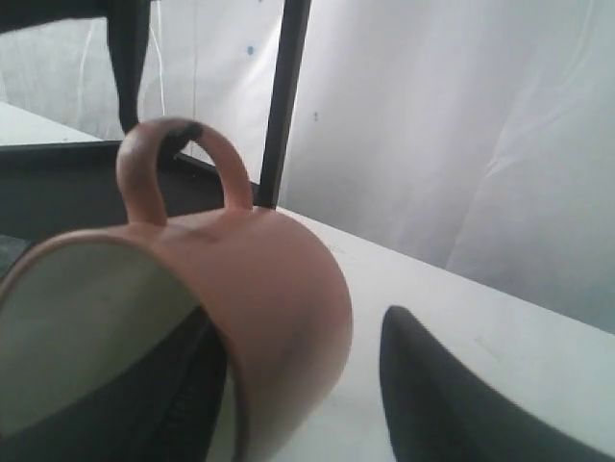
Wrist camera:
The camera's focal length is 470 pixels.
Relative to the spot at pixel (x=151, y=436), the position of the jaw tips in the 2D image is higher.
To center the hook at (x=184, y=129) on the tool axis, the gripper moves 3.2 cm left and 4.7 cm up.
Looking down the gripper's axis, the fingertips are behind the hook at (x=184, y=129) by 2.9 cm.
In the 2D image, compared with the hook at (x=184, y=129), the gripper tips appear lower.
